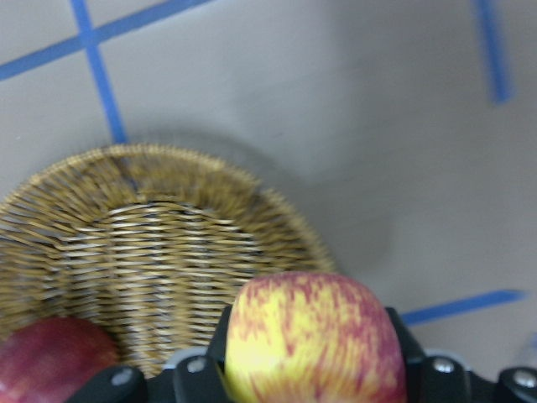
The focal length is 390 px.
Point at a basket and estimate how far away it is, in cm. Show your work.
Position in the image: (135, 239)
Endpoints: (80, 154), (192, 345)
Apparent size = sqrt((192 - 80)^2 + (345 - 154)^2) = 221 px
Actual size ≈ 14.7 cm
Distance from the camera = focal length * actual size / apparent size = 390 * 14.7 / 221 = 25.9 cm
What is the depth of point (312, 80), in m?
0.249
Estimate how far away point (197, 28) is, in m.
0.250
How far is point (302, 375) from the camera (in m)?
0.104
